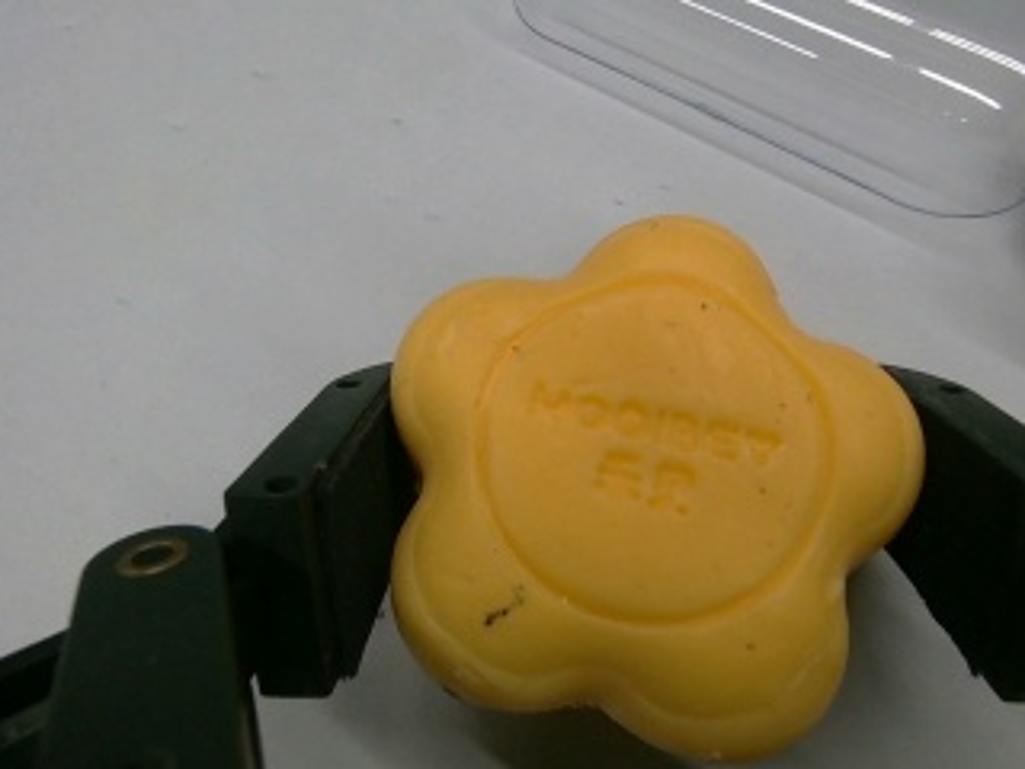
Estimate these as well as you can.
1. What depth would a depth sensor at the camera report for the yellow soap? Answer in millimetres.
67 mm.
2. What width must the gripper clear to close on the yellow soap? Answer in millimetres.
52 mm.
